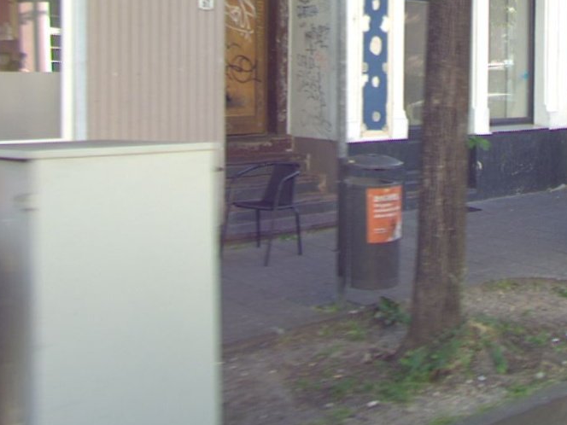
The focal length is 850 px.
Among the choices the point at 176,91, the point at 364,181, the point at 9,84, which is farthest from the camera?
the point at 176,91

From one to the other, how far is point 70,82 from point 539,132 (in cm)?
578

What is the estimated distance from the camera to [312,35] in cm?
845

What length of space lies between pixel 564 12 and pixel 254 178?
15.8ft

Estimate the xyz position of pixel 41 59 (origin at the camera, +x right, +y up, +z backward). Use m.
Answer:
(-1.97, 1.21, -6.99)

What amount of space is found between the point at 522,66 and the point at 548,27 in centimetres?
60

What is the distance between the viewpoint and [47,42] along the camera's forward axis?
698 centimetres

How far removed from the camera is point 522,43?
1038 centimetres

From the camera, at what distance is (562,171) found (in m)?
10.4

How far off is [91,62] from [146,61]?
0.47m

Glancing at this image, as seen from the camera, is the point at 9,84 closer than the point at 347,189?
No

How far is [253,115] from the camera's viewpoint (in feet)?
29.2

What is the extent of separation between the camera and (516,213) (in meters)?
8.49

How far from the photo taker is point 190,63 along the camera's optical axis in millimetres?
7051

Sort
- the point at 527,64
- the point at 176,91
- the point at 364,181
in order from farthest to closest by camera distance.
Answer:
the point at 527,64 → the point at 176,91 → the point at 364,181

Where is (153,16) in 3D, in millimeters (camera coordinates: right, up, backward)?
(-1054, 1518, -6798)

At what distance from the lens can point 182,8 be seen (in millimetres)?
6916

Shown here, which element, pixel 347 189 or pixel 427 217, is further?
pixel 427 217

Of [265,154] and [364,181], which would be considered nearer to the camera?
[364,181]

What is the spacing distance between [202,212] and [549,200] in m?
4.06

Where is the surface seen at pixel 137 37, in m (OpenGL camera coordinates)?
(-1.16, 1.34, -6.73)

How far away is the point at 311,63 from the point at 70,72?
8.80ft

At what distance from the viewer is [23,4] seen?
691cm
